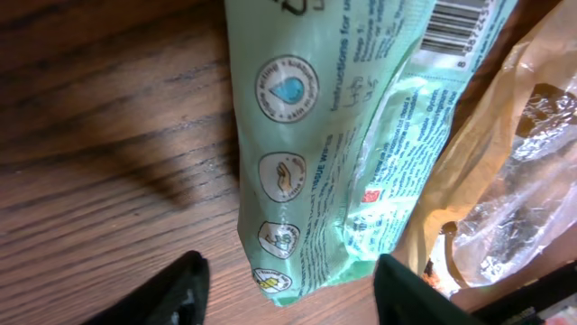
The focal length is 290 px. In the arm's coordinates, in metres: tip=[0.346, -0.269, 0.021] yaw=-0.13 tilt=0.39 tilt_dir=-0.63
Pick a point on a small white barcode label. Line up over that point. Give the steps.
Small white barcode label: pixel (457, 25)
Going straight down, the gripper lands at: (286, 267)
Gap right in the image ≈ 0.046 m
Gap up in the image ≈ 0.068 m
Image right, in the arm's axes = (cos(yaw), sin(yaw)) = (cos(-0.13), sin(-0.13)) = (0.992, -0.130)
Image up, in the arm's axes = (-sin(yaw), cos(yaw)) = (0.130, 0.992)
Move = gap right × image right + gap up × image up = 0.046 × (0.992, -0.130) + 0.068 × (0.130, 0.992) = (0.054, 0.061) m
Target = tip + move = (0.346, -0.269) + (0.054, 0.061) = (0.400, -0.208) m
Length of the move = √(0.054² + 0.061²) = 0.081 m
Already lined up (within 0.02 m)? 0.081 ≥ 0.02, so no
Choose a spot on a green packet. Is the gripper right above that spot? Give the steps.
Green packet: pixel (347, 88)
Going straight down, the gripper lands at: (286, 267)
Gap right in the image ≈ 0.013 m
Gap up in the image ≈ 0.059 m
Image right, in the arm's axes = (cos(yaw), sin(yaw)) = (cos(-0.13), sin(-0.13)) = (0.992, -0.130)
Image up, in the arm's axes = (-sin(yaw), cos(yaw)) = (0.130, 0.992)
Move = gap right × image right + gap up × image up = 0.013 × (0.992, -0.130) + 0.059 × (0.130, 0.992) = (0.021, 0.057) m
Target = tip + move = (0.346, -0.269) + (0.021, 0.057) = (0.367, -0.212) m
Length of the move = √(0.021² + 0.057²) = 0.061 m
Lined up (within 0.02 m)? 0.061 ≥ 0.02, so no
